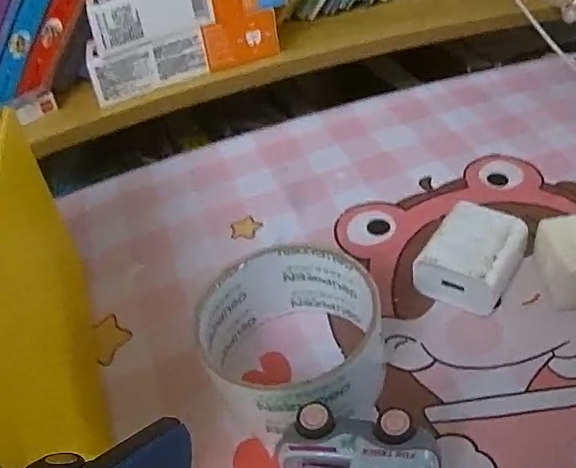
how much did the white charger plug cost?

i can't tell its price from a photo.

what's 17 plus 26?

it's 43

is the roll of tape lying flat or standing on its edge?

lying flat

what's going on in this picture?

a roll of clear tape, a white charger plug and a few other small things sit on a pink checked surface with a cartoon character on it, with a wooden shelf behind.

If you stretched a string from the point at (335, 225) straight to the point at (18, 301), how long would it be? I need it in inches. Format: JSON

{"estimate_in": 7.7}

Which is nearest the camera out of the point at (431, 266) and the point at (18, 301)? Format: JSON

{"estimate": "point at (18, 301)"}

